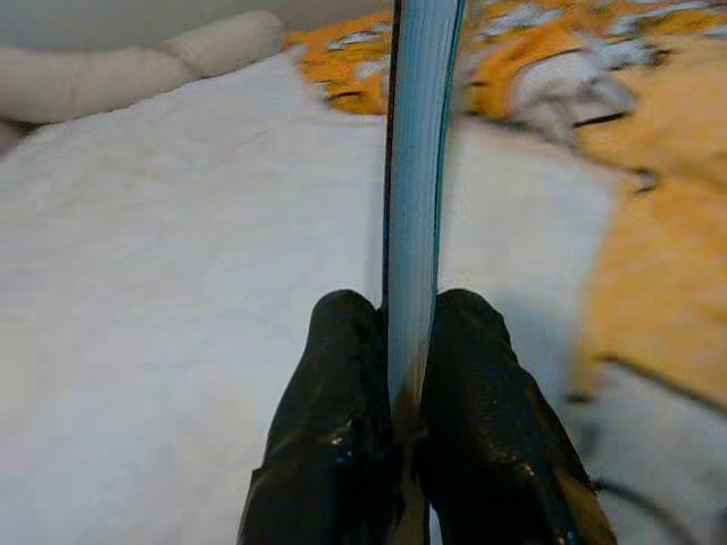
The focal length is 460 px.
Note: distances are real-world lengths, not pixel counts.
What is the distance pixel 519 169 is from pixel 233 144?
1.486ft

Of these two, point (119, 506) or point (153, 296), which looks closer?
point (119, 506)

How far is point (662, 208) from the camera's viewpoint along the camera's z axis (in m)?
0.349

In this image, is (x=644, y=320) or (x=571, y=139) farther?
(x=571, y=139)

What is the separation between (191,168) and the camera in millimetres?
681

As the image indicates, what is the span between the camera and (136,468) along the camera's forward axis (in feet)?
1.017

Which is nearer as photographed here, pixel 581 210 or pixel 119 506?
pixel 119 506

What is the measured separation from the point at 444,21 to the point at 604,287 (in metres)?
0.303

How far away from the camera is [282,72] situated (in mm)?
985

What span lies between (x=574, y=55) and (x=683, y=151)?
171 mm

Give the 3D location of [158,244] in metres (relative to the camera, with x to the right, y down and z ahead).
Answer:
(-0.232, -0.030, 0.523)

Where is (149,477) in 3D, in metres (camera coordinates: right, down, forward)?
(-0.141, 0.136, 0.304)

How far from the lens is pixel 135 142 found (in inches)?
33.30

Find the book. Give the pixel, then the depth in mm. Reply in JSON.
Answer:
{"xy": [416, 169], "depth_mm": 69}

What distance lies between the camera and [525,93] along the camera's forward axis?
497 millimetres

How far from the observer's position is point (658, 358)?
27.6 cm

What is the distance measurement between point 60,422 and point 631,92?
0.574 metres

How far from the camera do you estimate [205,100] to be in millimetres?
951
